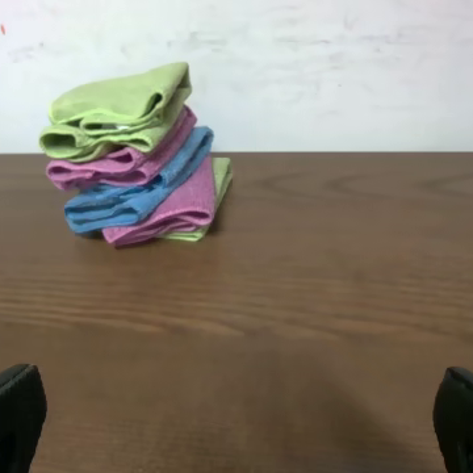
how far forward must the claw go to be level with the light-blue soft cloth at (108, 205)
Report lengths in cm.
30.6 centimetres.

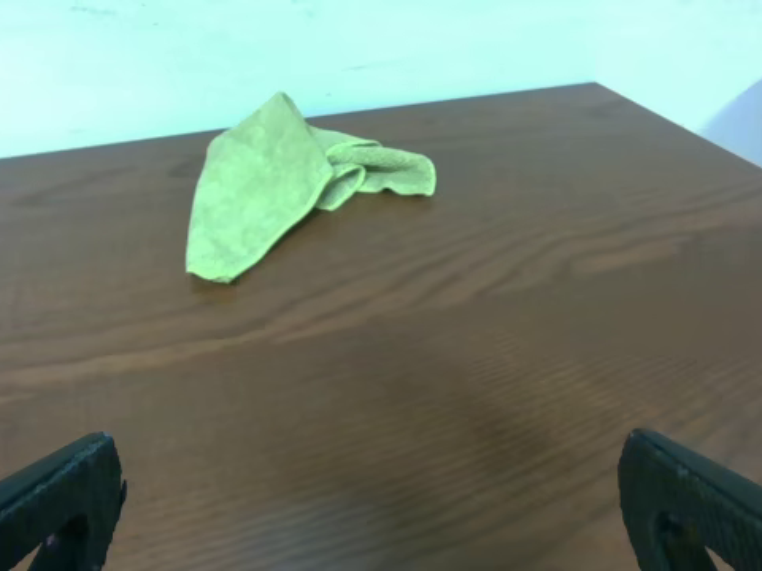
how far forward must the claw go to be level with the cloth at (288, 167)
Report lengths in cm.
35.9 centimetres.

